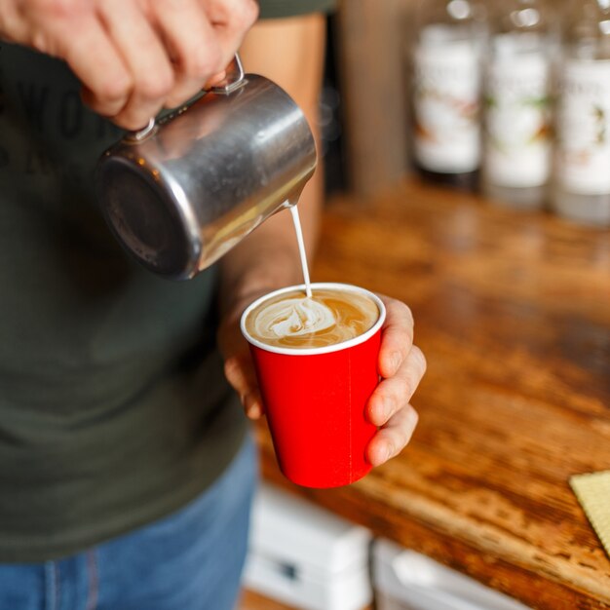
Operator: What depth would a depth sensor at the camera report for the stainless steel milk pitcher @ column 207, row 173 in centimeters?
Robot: 61.6 cm from the camera.
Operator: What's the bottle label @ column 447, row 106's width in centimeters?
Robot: About 6.5 cm, judging by the image.
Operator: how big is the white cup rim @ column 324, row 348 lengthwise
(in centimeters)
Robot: close to 7.7 cm
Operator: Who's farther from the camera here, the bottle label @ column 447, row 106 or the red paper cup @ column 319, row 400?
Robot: It's the bottle label.
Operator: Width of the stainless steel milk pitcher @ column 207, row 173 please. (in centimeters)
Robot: About 7.1 cm.
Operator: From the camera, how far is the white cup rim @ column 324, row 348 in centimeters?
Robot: Maybe 66.2 cm.
